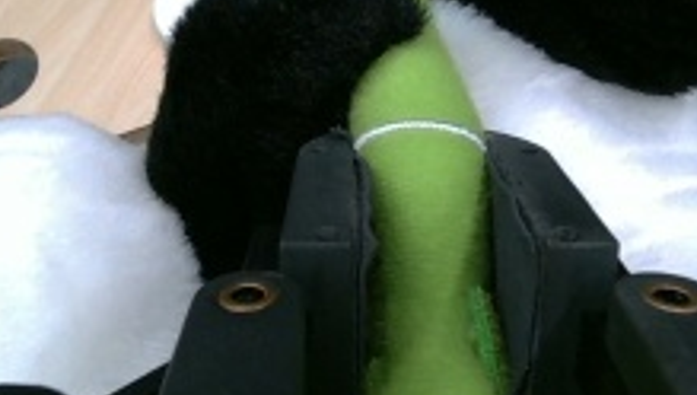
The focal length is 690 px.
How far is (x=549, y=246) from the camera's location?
0.07 m

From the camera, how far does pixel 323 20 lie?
0.11 meters

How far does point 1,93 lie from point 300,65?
13.16 inches

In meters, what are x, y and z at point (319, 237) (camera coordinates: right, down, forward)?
(-0.003, 0.004, 0.075)

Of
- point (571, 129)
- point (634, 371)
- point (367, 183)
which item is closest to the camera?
point (634, 371)

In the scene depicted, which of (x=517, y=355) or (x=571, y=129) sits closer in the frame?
(x=517, y=355)

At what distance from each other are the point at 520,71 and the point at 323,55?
0.152 feet

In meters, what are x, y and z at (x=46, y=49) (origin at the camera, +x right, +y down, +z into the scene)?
(-0.172, -0.084, 0.390)

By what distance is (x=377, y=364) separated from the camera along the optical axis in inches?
3.41

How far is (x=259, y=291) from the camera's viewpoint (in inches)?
2.86

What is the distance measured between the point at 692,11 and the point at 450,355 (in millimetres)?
84

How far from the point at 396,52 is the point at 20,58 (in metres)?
0.35

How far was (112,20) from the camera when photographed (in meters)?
0.40

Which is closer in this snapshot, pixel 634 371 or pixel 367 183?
pixel 634 371

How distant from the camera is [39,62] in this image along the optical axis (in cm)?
38.6

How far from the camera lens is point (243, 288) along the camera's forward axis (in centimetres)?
7.3

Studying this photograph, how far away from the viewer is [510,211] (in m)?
0.08

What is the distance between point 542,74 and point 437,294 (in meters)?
0.07

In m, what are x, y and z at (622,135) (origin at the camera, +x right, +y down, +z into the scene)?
(0.051, -0.012, 0.127)

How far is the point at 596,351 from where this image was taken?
0.08 metres

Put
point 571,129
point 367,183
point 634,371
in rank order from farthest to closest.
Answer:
point 571,129
point 367,183
point 634,371
